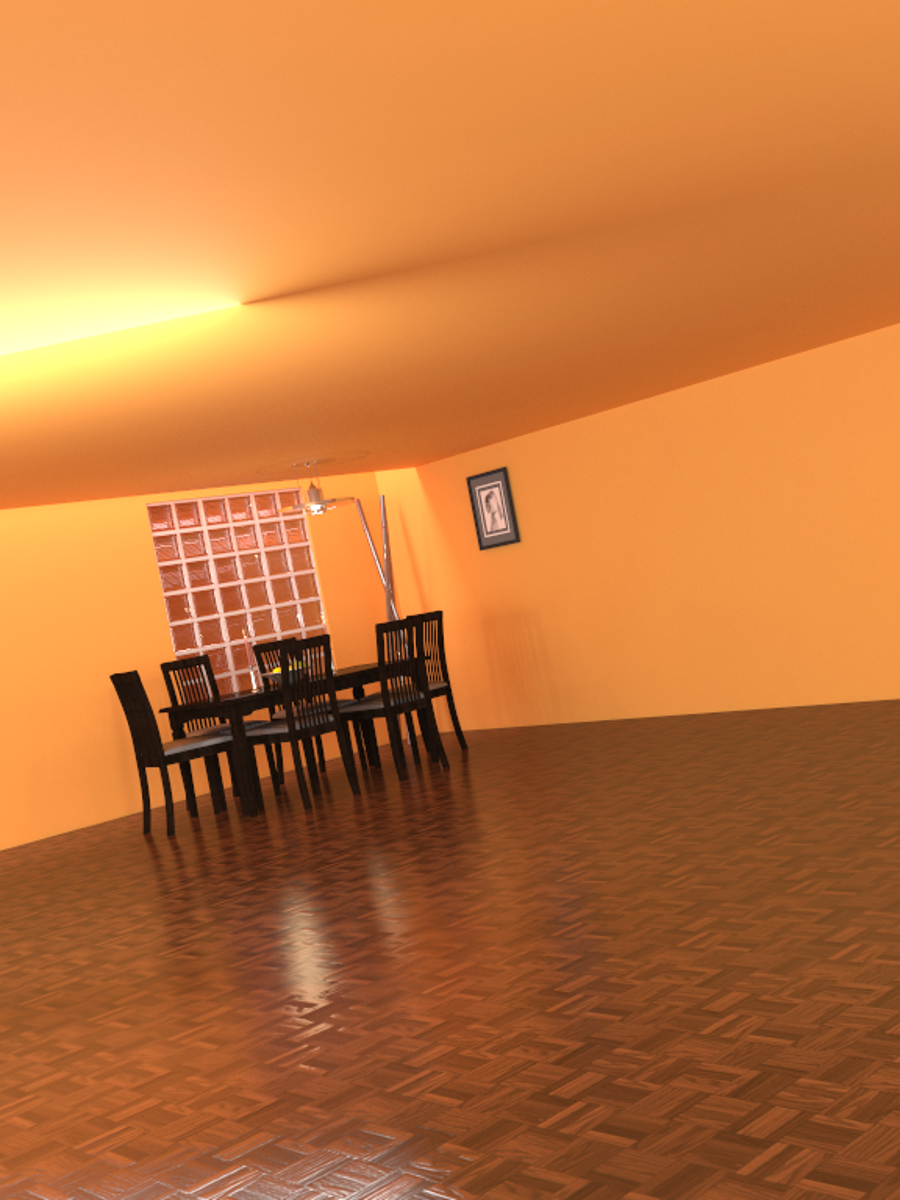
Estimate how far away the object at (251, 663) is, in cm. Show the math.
Edges: (246, 635), (254, 691)
Actual size ≈ 28.8 cm
Size in pixels = √((254 - 246)² + (691 - 635)²) = 57 px
Focal length ≈ 1390 px
Distance = focal length × actual size / size in pixels = 1390 × 28.8 / 57 = 702.3 cm
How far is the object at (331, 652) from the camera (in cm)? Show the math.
Edges: (326, 617), (332, 673)
Actual size ≈ 30.3 cm
Size in pixels = √((332 - 326)² + (673 - 617)²) = 56 px
Distance = focal length × actual size / size in pixels = 1390 × 30.3 / 56 = 752.1 cm
